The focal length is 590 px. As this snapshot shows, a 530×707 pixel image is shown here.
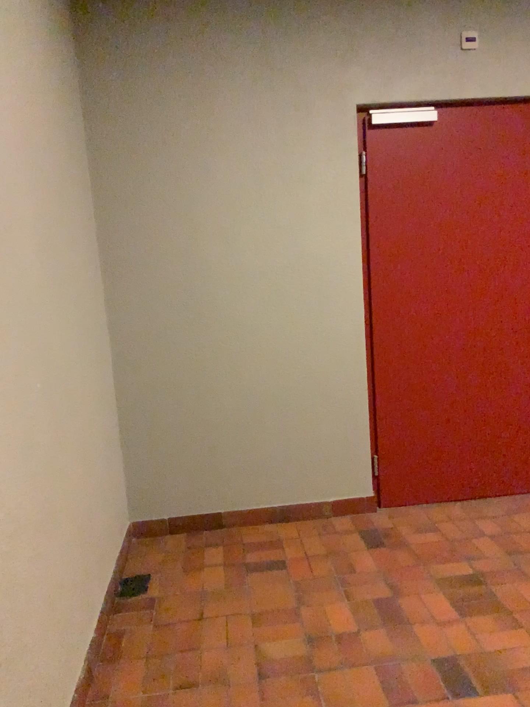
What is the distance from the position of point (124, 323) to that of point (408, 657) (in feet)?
6.51

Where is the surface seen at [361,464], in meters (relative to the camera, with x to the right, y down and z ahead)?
(0.54, 0.66, 3.26)

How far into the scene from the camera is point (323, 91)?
296cm

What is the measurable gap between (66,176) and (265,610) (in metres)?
1.95

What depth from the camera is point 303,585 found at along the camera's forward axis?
2584 millimetres

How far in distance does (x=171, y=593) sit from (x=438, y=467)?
1.65 metres

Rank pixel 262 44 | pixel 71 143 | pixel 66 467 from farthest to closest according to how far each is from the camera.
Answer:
1. pixel 262 44
2. pixel 71 143
3. pixel 66 467

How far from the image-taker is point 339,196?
3.04 metres

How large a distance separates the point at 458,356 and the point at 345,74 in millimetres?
1605

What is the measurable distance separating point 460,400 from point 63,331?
2205 mm

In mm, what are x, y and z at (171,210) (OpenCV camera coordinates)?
(-470, -689, 2975)

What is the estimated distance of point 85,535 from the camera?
227cm

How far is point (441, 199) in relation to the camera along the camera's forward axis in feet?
10.2

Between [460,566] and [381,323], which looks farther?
[381,323]

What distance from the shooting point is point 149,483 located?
317 centimetres

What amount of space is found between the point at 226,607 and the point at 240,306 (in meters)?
1.44

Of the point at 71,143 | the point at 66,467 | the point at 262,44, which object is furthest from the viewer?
the point at 262,44

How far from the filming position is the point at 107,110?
9.45 feet

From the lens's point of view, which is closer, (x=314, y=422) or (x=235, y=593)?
(x=235, y=593)

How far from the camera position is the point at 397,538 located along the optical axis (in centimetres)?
296

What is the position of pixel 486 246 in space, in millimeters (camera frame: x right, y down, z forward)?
(1205, -542, 3182)

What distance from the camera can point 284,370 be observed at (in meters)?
3.14

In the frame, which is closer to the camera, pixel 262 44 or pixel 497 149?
pixel 262 44
